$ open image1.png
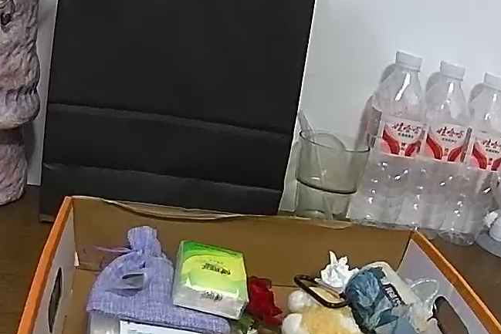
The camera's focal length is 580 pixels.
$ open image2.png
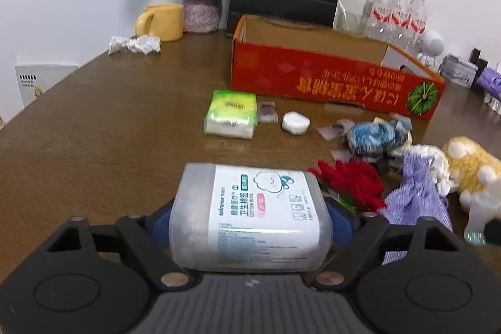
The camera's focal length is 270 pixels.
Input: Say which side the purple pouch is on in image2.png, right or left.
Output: Right
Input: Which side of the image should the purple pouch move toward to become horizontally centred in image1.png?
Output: Right
